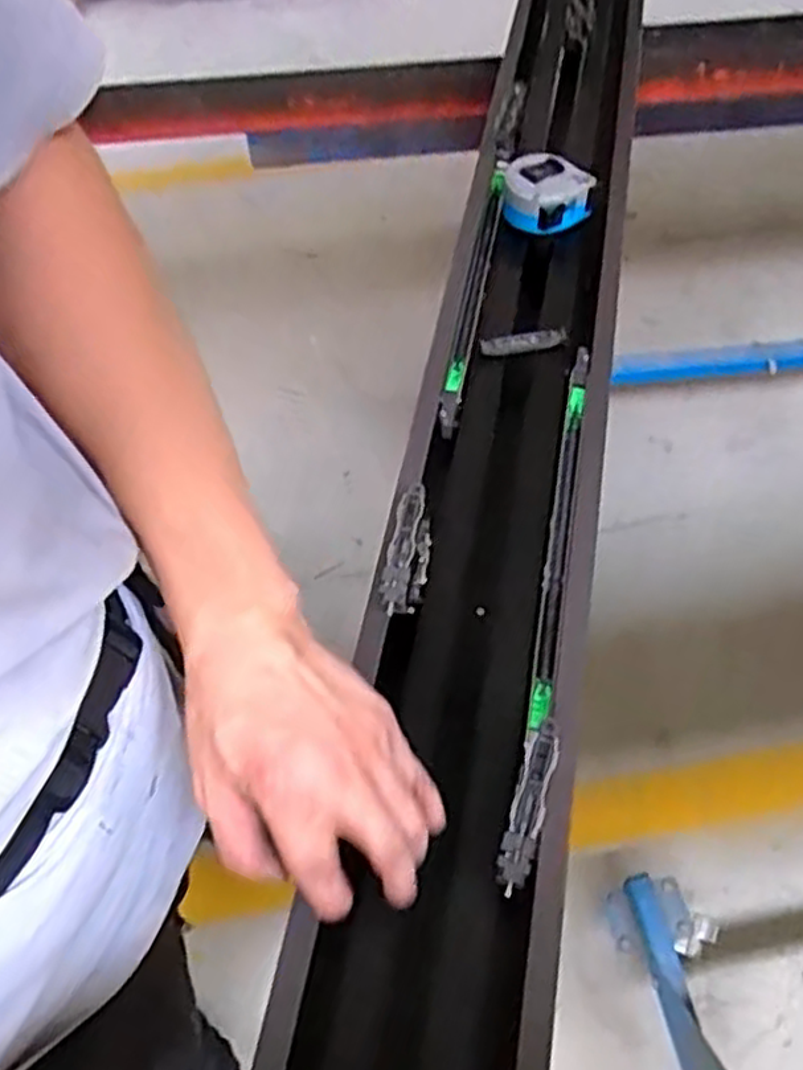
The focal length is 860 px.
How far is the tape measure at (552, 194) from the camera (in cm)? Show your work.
Edge pixels: (497, 186), (595, 186)
Actual span ≈ 8.4 cm
Span in pixels = 595 - 497 = 98 px
Distance from the camera = focal length × actual span / span in pixels = 860 × 8.4 / 98 = 73.7 cm
